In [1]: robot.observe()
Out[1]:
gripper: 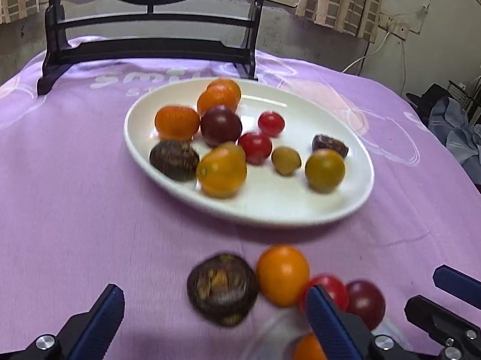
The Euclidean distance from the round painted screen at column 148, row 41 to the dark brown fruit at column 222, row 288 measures 16.5 inches.
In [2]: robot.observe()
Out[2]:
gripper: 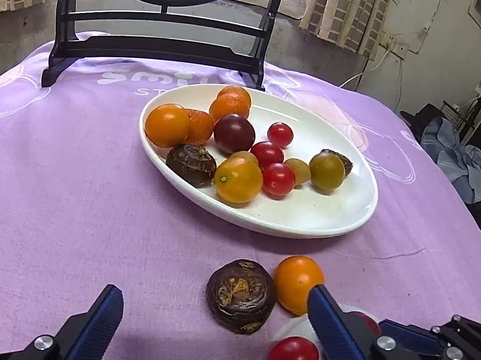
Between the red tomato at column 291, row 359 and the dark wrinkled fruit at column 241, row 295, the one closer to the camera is the red tomato.
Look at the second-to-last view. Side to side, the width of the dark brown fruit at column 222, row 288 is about 1.7 inches.
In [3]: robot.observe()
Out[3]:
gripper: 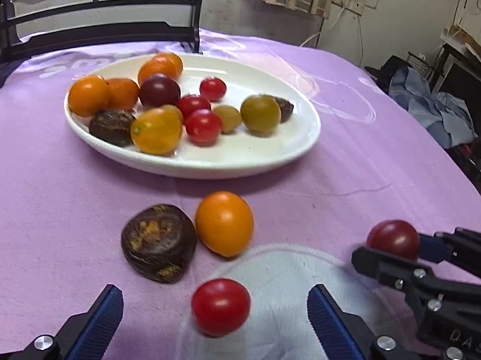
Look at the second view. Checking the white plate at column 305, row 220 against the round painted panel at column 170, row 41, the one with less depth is the white plate.
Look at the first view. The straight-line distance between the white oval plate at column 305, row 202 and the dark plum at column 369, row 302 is 4.4 inches.
